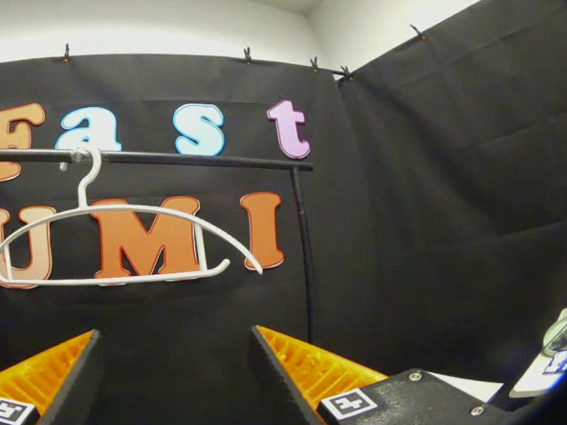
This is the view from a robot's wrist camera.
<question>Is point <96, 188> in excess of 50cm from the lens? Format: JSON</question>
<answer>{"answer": true}</answer>
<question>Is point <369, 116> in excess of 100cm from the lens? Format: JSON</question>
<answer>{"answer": true}</answer>
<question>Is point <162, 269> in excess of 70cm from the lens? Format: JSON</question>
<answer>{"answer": true}</answer>
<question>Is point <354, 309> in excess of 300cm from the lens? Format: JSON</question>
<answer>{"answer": false}</answer>
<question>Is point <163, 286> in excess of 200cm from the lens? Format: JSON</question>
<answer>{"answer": false}</answer>
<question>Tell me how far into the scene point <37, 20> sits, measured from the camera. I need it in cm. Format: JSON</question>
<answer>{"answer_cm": 112.5}</answer>
